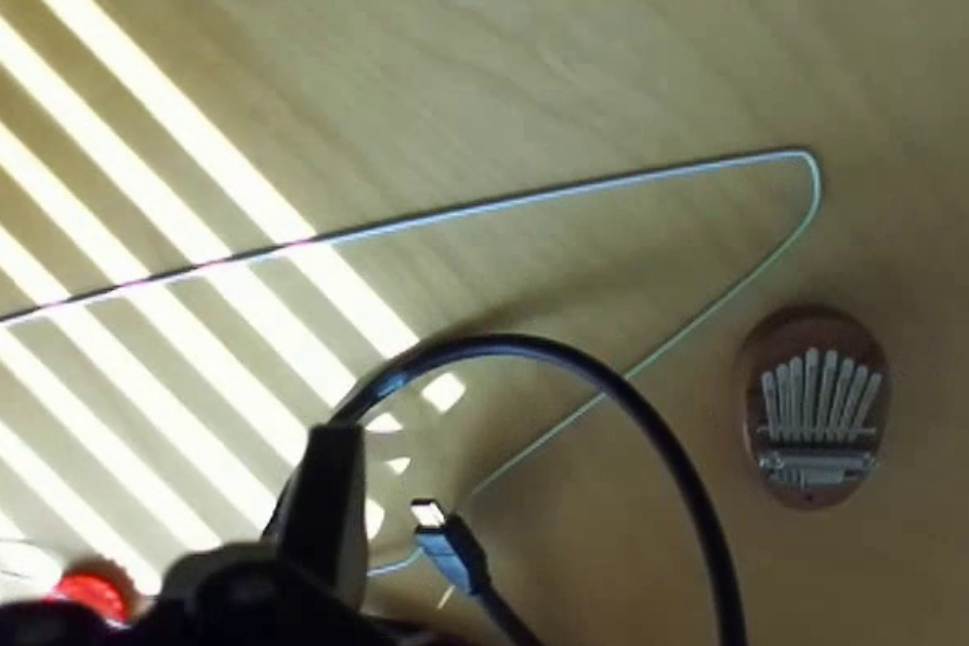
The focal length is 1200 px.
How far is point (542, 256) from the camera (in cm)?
41.8
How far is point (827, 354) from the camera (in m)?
0.396
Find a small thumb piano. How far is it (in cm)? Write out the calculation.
Pixel: (813, 410)
Edges: (811, 306), (821, 508)
Span in pixels = √((821 − 811)² + (508 − 306)²) = 202 px
True span ≈ 7.1 cm
Depth = focal length × true span / span in pixels = 1200 × 7.1 / 202 = 42.2 cm
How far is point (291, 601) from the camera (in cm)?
11.3
